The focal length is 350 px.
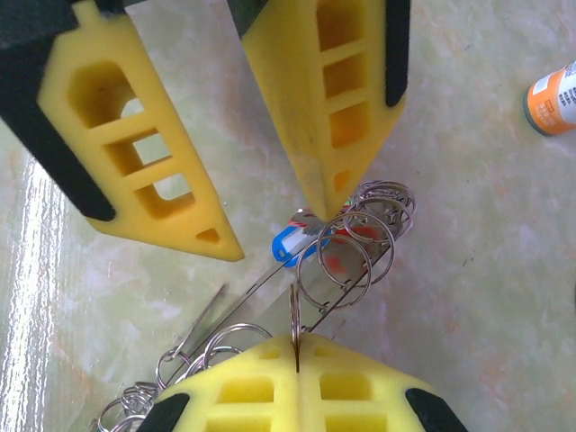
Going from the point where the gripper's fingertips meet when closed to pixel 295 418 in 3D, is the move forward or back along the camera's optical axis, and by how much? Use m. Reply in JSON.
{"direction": "back", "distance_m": 0.037}

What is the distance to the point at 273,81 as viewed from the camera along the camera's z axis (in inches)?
3.70

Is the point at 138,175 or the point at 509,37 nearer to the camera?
the point at 138,175

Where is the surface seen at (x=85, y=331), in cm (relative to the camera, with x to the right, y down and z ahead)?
(-11.5, 6.5, 19.5)

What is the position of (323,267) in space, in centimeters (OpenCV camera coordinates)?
(2.2, 3.4, 23.5)

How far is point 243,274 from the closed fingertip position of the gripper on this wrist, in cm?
13.5

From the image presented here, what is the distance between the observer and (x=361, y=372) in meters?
0.071

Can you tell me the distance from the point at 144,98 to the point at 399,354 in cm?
23.8

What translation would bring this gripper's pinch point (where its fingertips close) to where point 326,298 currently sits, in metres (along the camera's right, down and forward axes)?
(0.022, 0.018, 0.142)

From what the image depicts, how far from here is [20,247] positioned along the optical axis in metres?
0.193

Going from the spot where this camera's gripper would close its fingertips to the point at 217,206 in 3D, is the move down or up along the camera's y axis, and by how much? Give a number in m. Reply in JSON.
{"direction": "up", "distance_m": 0.039}

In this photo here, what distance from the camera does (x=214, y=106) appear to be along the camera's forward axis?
238 millimetres

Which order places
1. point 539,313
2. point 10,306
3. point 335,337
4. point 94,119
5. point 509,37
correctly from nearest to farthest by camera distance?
1. point 94,119
2. point 10,306
3. point 335,337
4. point 539,313
5. point 509,37

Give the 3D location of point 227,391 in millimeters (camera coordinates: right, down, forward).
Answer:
(-13, 35, 71)

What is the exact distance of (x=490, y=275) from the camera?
27.5cm

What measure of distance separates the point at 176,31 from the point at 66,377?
22.6 centimetres

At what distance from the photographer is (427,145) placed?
11.03 inches

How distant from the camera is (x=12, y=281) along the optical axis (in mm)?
190

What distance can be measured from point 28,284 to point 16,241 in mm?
25

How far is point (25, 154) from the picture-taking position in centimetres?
20.2

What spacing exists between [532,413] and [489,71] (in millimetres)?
285

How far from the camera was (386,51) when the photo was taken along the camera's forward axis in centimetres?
7.6

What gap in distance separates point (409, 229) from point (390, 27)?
0.206 metres

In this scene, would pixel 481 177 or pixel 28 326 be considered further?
pixel 481 177

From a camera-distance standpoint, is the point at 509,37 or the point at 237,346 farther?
the point at 509,37

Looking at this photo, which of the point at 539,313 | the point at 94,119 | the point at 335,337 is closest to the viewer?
the point at 94,119

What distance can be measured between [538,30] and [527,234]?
0.208m
